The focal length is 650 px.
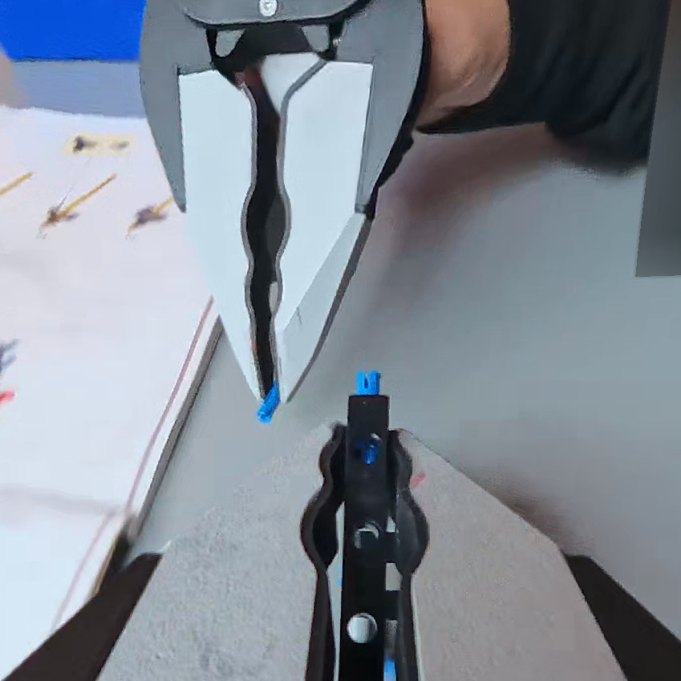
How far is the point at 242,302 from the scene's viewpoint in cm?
21.9

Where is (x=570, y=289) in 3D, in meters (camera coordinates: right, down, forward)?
(0.105, -0.019, 0.302)

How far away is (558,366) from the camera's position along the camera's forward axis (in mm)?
271

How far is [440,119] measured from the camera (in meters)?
0.297

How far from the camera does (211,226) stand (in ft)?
0.733

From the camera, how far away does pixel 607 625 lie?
76mm

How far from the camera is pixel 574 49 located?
0.282 m

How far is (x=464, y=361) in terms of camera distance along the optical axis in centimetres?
28.0

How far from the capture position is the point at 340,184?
0.692 ft

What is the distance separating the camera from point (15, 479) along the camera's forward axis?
0.258 meters
